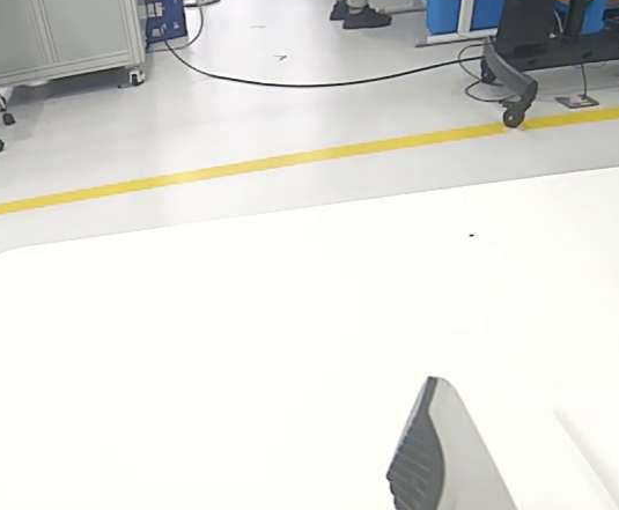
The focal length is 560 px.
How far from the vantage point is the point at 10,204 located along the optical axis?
2.00 meters

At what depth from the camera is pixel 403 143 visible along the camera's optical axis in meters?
2.25

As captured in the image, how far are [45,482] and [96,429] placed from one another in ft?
0.15

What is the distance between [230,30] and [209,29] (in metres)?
0.16

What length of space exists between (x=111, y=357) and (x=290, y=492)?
16.2cm

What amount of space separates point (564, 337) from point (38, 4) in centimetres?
293.1

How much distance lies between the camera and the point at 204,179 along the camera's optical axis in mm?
2097

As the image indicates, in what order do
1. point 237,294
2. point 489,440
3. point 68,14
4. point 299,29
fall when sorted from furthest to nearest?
point 299,29
point 68,14
point 237,294
point 489,440

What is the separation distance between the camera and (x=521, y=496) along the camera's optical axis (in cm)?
30.9

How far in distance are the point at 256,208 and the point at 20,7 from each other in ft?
5.61

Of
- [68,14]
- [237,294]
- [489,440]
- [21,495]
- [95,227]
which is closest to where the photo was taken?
[21,495]

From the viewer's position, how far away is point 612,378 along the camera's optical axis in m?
0.38

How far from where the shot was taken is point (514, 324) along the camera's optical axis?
1.359ft

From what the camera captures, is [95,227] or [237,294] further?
[95,227]

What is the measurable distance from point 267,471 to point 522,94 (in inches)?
86.54

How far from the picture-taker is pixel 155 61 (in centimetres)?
314.8

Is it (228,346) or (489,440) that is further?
(228,346)

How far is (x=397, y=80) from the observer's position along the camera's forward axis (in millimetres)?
2736

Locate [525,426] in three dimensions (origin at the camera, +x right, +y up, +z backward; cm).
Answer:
(12.3, -9.9, -34.6)

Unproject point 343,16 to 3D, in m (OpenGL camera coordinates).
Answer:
(0.163, 1.324, -3.500)

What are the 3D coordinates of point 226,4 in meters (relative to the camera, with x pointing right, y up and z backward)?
(-0.568, 1.683, -4.003)

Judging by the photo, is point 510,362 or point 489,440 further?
point 510,362

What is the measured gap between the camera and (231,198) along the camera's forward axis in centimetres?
198.9
